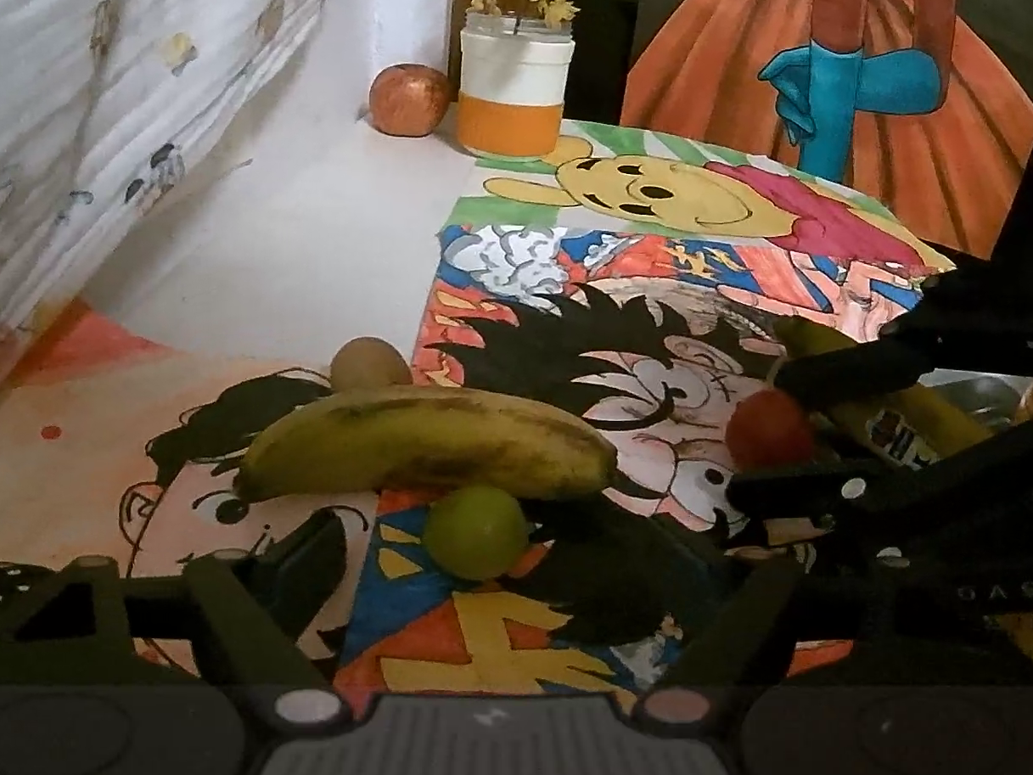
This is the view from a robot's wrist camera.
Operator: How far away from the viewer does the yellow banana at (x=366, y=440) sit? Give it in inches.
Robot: 6.7 inches
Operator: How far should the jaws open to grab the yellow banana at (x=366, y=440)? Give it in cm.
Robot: 2.9 centimeters
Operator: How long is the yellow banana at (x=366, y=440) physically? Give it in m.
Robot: 0.099 meters
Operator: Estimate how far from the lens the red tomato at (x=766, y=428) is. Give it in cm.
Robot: 19.4 centimeters
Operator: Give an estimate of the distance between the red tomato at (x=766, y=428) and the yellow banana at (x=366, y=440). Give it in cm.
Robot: 12.7 centimeters
